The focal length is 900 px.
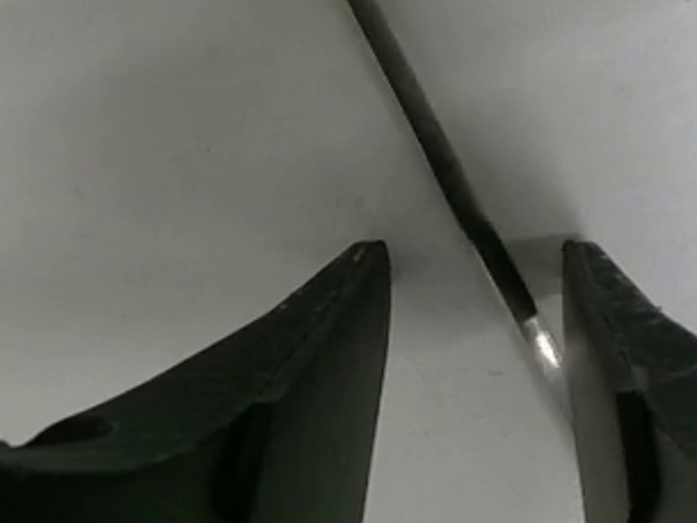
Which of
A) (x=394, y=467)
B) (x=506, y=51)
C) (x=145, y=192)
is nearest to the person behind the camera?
(x=506, y=51)

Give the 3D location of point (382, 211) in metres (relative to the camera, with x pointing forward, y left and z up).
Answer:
(0.149, -0.006, 0.008)

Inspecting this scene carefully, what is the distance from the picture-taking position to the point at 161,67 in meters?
0.14

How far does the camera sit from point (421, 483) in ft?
0.59

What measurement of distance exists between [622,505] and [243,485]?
0.03 meters

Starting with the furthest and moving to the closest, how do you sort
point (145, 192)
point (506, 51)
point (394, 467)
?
point (394, 467), point (145, 192), point (506, 51)

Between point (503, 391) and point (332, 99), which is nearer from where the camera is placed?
point (332, 99)

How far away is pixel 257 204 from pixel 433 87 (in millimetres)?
36

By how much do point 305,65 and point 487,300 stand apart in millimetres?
51

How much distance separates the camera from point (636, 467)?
0.06 m

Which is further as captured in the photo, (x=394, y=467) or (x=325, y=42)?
(x=394, y=467)

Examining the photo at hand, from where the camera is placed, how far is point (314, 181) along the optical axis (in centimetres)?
14.8

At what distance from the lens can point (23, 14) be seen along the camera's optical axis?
14.1cm

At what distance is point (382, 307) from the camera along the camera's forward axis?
14.4cm

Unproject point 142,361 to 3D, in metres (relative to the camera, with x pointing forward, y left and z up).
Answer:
(0.173, 0.036, -0.018)

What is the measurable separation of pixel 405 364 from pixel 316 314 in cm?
5.8

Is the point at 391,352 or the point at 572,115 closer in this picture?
the point at 572,115

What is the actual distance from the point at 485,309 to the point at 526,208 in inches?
0.83

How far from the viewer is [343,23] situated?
133 mm

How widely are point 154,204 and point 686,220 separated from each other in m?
0.09

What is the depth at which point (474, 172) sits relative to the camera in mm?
143

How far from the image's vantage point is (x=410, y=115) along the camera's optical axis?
0.457 ft

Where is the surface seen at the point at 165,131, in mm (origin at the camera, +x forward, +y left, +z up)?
(147, 29, 21)
